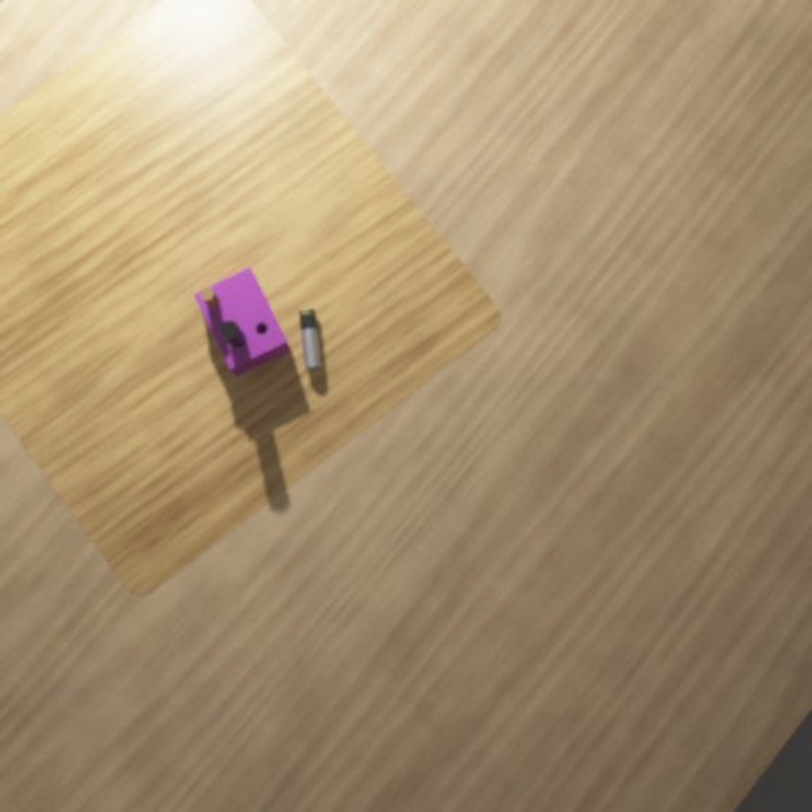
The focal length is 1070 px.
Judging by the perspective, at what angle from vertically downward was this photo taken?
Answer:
~9°
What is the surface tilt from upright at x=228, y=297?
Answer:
~90°
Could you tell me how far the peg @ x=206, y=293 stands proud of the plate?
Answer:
~0.025 metres
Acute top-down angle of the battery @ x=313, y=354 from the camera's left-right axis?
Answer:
~83°
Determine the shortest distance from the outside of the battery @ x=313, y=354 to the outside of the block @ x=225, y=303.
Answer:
~0.010 metres
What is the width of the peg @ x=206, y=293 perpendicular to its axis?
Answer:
~0.011 metres
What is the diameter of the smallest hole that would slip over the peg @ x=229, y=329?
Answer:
~0.014 metres
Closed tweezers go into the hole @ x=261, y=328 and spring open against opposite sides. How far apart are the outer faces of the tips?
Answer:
~0.010 metres
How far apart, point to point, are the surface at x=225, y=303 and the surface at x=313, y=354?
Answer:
~0.083 metres
